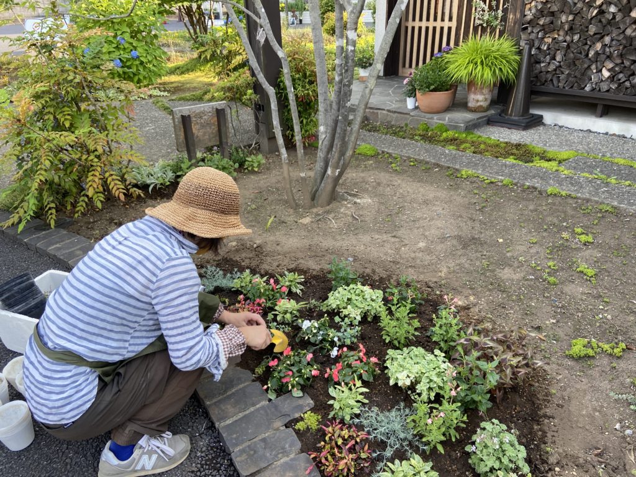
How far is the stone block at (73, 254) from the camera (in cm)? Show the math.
Endpoints: (60, 263), (85, 239)
Real size ≈ 26.0 cm
Apparent size = √((85 - 60)² + (263 - 239)²) = 35 px
Focal length ≈ 480 px
Distance = focal length × real size / apparent size = 480 × 26.0 / 35 = 356.6 cm
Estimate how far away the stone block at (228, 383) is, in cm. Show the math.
Endpoints: (199, 398), (250, 372)
Real size ≈ 28.1 cm
Apparent size = √((250 - 199)² + (398 - 372)²) = 57 px
Distance = focal length × real size / apparent size = 480 × 28.1 / 57 = 236.6 cm
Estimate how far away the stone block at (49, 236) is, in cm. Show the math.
Endpoints: (26, 239), (66, 232)
Real size ≈ 32.8 cm
Apparent size = √((66 - 26)² + (239 - 232)²) = 41 px
Distance = focal length × real size / apparent size = 480 × 32.8 / 41 = 384.0 cm
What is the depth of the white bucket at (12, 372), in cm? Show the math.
Endpoints: (18, 356), (16, 389)
Real size ≈ 17.0 cm
Apparent size = √((18 - 16)² + (389 - 356)²) = 33 px
Distance = focal length × real size / apparent size = 480 × 17.0 / 33 = 247.3 cm
